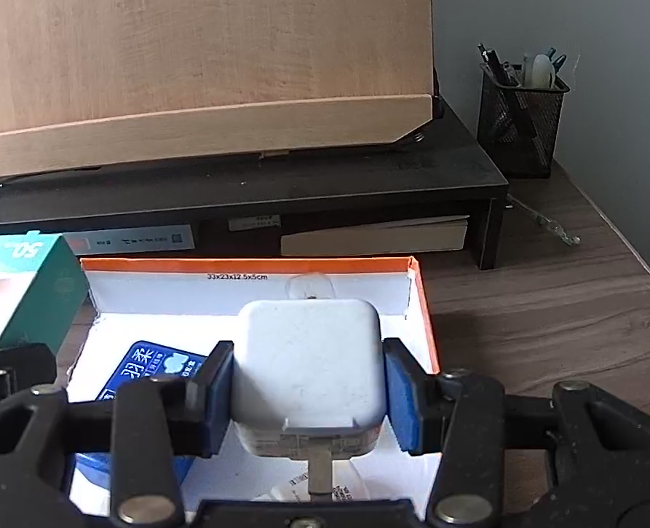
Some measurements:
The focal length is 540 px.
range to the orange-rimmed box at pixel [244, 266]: 35 cm
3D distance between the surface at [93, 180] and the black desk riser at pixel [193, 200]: 9 cm
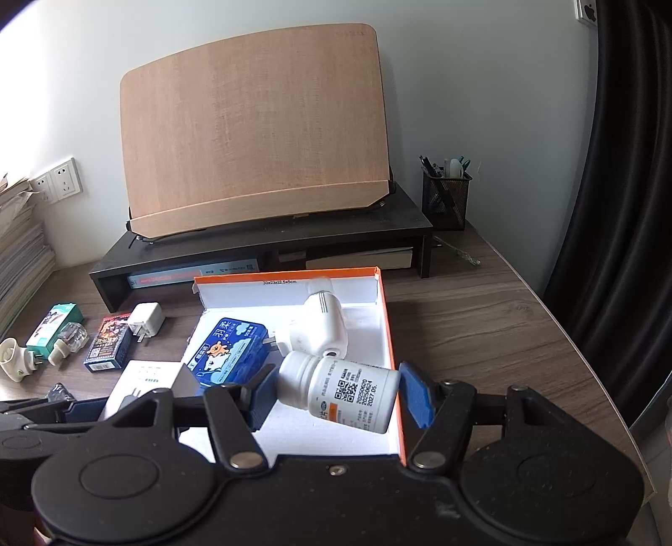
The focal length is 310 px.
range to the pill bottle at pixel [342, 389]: 12 cm
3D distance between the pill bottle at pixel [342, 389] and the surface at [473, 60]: 60 cm
